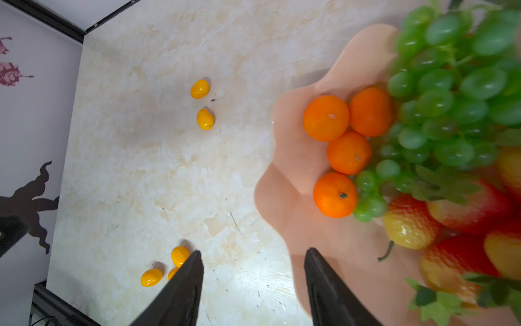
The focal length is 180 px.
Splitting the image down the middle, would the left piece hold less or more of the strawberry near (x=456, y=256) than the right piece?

Less

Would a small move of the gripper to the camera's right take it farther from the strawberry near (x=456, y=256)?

No

